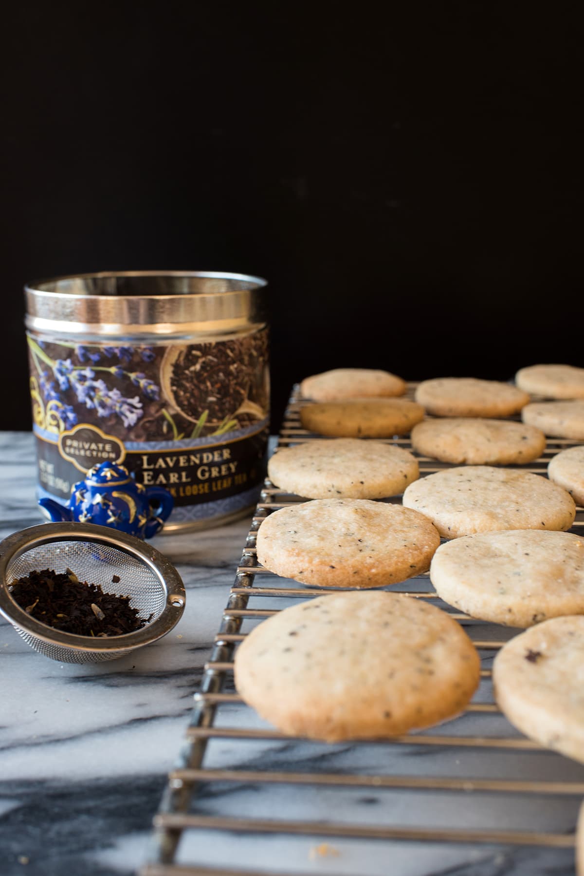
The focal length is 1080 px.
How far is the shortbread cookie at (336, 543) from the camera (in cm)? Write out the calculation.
Edges: (256, 542), (439, 542)
True size ~ 5.9 cm
Apparent size = 439 - 256 = 183 px
Depth = focal length * true size / apparent size = 1080 * 5.9 / 183 = 34.8 cm
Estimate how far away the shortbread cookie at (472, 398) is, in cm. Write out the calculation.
Edges: (414, 395), (530, 399)
True size ~ 5.4 cm
Apparent size = sqrt((530 - 414)**2 + (399 - 395)**2) = 116 px
Depth = focal length * true size / apparent size = 1080 * 5.4 / 116 = 50.3 cm
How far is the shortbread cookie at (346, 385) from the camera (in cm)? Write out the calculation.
Edges: (300, 389), (404, 381)
True size ~ 5.2 cm
Apparent size = sqrt((404 - 300)**2 + (389 - 381)**2) = 104 px
Depth = focal length * true size / apparent size = 1080 * 5.2 / 104 = 54.0 cm
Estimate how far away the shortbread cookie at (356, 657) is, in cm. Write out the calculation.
Edges: (234, 673), (479, 657)
True size ~ 6.4 cm
Apparent size = sqrt((479 - 234)**2 + (673 - 657)**2) = 246 px
Depth = focal length * true size / apparent size = 1080 * 6.4 / 246 = 28.1 cm
